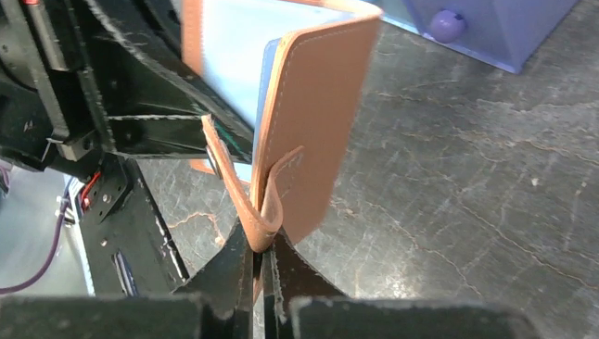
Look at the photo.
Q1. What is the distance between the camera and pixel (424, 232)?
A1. Maybe 0.244 metres.

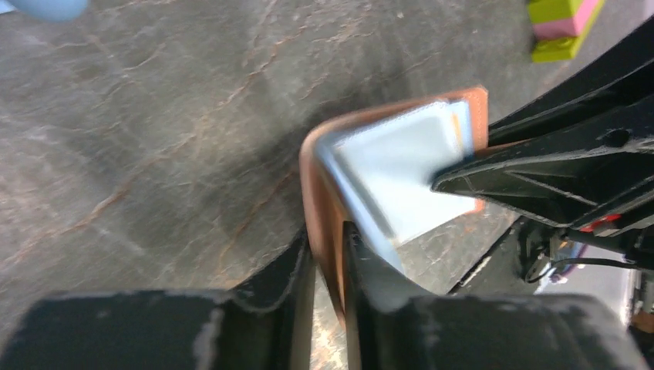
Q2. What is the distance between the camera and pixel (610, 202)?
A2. Maybe 0.158 metres.

